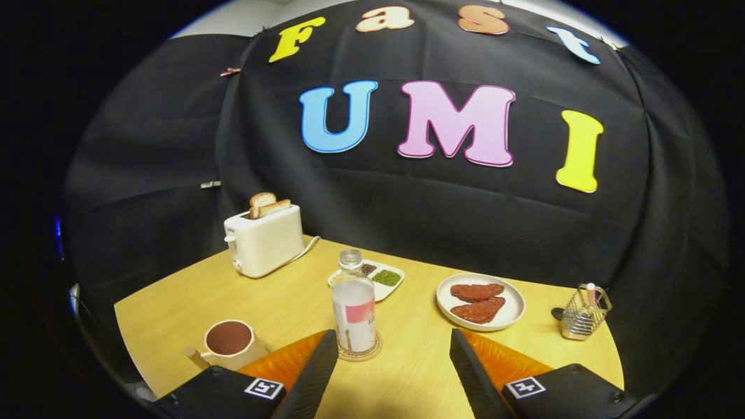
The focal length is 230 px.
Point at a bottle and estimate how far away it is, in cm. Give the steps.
Pixel: (350, 285)
Endpoints: (332, 302), (374, 301)
Size in pixels = √((374 − 332)² + (302 − 301)²) = 42 px
Actual size ≈ 5.2 cm
Depth = focal length × actual size ÷ size in pixels = 230 × 5.2 ÷ 42 = 28.5 cm
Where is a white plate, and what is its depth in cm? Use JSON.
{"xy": [510, 312], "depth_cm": 40.3}
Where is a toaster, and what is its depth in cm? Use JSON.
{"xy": [262, 239], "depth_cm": 49.6}
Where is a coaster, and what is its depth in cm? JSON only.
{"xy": [347, 355], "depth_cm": 29.3}
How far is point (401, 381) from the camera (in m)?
0.26
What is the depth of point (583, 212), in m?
0.54
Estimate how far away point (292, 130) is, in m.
0.72
